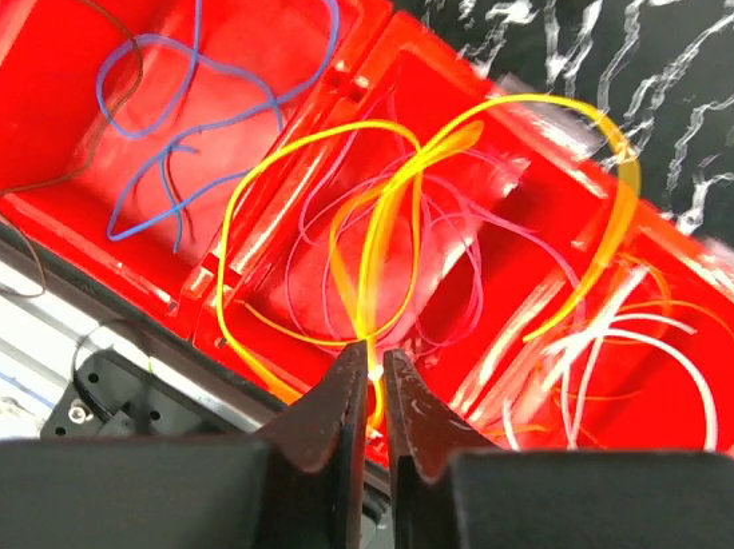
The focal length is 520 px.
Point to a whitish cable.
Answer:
(682,359)

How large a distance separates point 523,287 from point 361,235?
9.7 centimetres

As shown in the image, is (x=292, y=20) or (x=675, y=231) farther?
(x=292, y=20)

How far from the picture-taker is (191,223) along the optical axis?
11.36 inches

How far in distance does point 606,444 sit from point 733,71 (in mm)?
217

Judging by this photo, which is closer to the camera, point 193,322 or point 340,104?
point 340,104

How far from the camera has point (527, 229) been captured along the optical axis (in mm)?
251

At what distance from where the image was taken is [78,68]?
24.3cm

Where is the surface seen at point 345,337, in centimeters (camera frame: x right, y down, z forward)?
(-1.2, 3.6, 29.6)

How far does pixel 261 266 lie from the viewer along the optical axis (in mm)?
235

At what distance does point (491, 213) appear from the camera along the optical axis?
0.925 feet

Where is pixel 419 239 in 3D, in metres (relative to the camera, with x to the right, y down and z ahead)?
(0.029, -0.019, 0.285)

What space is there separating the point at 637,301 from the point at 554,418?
83mm

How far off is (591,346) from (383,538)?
0.17 meters

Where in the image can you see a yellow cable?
[397, 191]

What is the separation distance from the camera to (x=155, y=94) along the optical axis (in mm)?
275

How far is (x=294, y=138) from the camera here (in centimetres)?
20.6

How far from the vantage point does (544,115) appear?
200 mm

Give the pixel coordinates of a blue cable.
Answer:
(157,71)

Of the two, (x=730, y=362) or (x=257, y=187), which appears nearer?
(x=257, y=187)
